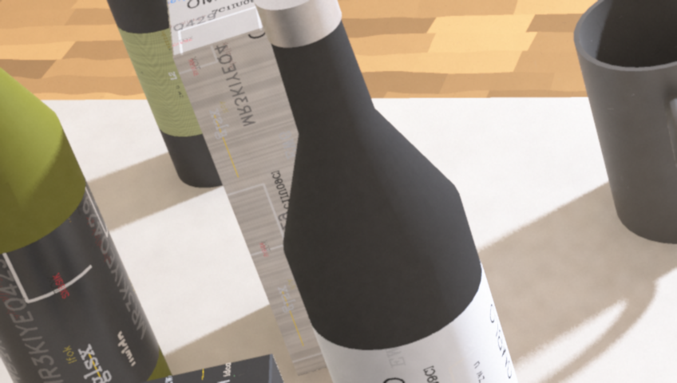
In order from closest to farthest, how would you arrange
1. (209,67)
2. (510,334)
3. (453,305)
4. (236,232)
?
1. (453,305)
2. (209,67)
3. (510,334)
4. (236,232)

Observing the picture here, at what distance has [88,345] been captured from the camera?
0.960 meters

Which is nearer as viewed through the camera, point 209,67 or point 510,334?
point 209,67

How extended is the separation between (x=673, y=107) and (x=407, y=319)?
0.794 ft

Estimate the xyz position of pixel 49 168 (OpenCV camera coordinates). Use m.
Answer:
(-0.136, -0.011, 0.915)

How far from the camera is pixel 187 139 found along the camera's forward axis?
3.845 ft

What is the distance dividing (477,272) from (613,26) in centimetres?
27.8

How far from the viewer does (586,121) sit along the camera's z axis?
1.137 meters

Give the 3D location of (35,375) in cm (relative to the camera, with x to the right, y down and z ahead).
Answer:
(-15.1, 9.2, 96.9)

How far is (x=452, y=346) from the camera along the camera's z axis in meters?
0.794

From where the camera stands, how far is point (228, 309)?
108.9cm

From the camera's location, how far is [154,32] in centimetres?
112.6

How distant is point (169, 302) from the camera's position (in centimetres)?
111.0

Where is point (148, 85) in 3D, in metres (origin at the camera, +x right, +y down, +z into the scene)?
(-0.113, -0.063, 1.157)

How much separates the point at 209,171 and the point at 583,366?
31.1 cm

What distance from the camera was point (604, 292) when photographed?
101.1 centimetres

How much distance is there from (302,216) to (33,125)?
0.193m

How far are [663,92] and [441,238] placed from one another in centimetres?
23.9

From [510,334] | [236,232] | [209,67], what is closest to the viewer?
[209,67]

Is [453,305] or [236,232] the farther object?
[236,232]

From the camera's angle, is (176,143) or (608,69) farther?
(176,143)

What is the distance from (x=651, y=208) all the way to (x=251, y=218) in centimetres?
21.4

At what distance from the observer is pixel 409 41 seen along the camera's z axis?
251.5 cm
